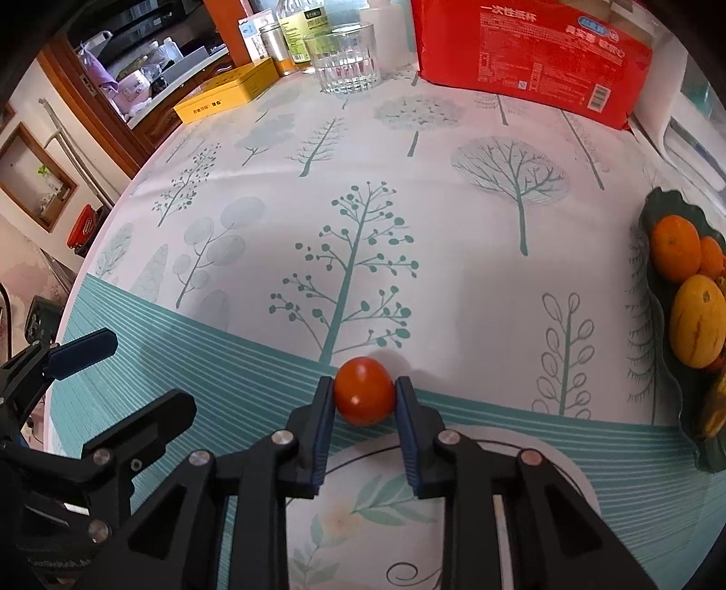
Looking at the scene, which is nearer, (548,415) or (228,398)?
(548,415)

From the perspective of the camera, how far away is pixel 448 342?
0.13 m

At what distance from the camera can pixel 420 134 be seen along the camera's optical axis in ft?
0.64

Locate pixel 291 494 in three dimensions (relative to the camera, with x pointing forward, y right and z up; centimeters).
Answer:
(6.5, -2.1, -5.2)

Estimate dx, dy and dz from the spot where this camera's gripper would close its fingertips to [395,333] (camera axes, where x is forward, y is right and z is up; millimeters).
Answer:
(10, 15, 26)

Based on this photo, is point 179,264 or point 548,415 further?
point 179,264

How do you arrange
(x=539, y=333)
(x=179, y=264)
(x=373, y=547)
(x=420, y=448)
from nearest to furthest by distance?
(x=420, y=448)
(x=373, y=547)
(x=539, y=333)
(x=179, y=264)

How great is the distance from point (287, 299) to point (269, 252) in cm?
4.0

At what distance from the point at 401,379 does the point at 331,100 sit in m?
0.31

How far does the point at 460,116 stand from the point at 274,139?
18.4 cm

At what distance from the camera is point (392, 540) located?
10.0 cm

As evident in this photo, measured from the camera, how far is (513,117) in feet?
0.64

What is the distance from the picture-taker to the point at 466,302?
0.453ft

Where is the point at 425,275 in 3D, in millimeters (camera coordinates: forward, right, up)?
(148, 33, 20)

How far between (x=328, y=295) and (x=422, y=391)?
72 millimetres

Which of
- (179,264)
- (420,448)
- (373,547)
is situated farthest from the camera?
(179,264)

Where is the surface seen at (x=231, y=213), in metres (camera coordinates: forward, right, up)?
(0.198, -0.108, 0.080)

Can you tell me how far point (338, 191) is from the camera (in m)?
0.18

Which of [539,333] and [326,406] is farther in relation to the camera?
[539,333]

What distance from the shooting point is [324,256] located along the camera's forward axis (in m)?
0.16

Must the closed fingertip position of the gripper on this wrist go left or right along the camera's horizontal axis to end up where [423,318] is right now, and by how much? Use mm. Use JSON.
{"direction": "right", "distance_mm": 29}

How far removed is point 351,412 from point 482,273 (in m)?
0.10

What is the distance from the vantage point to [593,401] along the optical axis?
104 mm

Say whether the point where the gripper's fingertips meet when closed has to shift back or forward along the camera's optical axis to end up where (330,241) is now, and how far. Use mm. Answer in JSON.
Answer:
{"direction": "forward", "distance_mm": 38}

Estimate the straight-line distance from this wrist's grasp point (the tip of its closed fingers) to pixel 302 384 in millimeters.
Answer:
34

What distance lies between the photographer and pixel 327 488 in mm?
115

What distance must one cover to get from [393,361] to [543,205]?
14.8 cm
